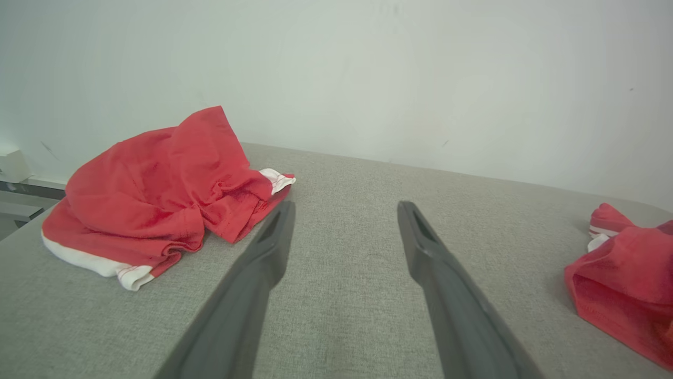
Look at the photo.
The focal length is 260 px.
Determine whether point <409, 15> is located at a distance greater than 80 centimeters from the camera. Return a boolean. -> False
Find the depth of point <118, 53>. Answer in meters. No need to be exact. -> I'd estimate 0.55 meters.
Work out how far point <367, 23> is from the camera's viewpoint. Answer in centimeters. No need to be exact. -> Point <367, 23> sits about 51 centimeters away.
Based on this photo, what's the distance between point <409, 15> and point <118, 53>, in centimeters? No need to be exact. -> About 64 centimeters.
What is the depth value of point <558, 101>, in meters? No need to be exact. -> About 0.57 meters.
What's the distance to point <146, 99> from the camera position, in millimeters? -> Roughly 599 millimeters.
